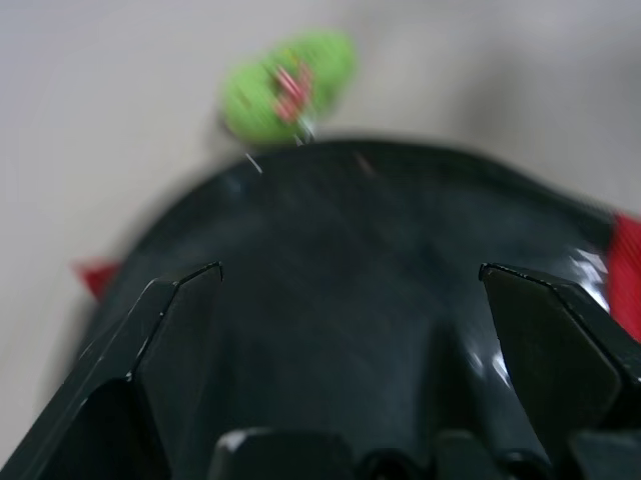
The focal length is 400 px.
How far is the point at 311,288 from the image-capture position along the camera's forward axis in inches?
5.21

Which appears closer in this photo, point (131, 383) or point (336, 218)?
point (131, 383)

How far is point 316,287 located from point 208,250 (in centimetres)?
4.3

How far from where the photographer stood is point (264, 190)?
159 mm

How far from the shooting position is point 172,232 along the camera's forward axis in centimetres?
15.1

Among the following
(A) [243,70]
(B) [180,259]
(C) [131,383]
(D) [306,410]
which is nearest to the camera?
(C) [131,383]

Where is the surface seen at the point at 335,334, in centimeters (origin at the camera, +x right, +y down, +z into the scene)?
(0.5, 2.8, 12.2)

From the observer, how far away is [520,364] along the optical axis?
0.280ft

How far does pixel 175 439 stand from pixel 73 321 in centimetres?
9.0

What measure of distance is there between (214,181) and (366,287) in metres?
0.078

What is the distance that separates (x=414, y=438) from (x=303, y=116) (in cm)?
13.8

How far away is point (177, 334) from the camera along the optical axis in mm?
72

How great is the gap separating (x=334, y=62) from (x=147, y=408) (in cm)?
17.8

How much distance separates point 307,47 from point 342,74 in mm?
22

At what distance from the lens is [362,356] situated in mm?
118

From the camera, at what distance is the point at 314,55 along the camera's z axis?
0.634ft

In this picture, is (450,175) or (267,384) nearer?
(267,384)

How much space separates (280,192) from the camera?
0.158 m

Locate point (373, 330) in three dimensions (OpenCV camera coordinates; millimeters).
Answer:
(17, 26, 122)

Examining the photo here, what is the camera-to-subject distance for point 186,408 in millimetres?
73

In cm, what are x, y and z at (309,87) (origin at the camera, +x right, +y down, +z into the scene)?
(-0.4, -7.4, 18.4)

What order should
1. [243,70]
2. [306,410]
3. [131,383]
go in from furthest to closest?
1. [243,70]
2. [306,410]
3. [131,383]

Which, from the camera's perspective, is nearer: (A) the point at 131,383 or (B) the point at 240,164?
(A) the point at 131,383
